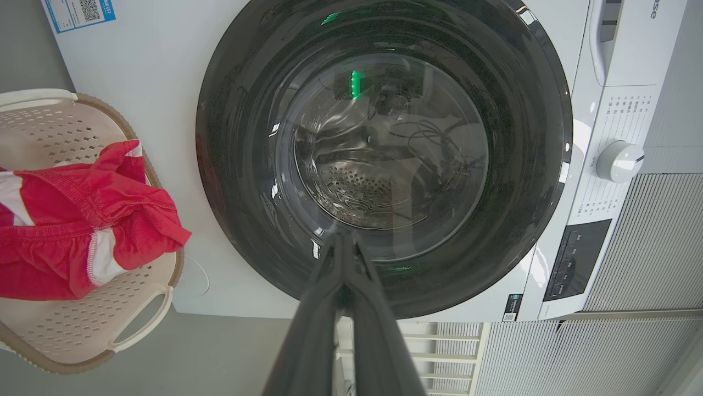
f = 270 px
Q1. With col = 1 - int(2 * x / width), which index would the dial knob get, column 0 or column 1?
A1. column 0

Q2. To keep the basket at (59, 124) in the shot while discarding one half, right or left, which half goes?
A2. right

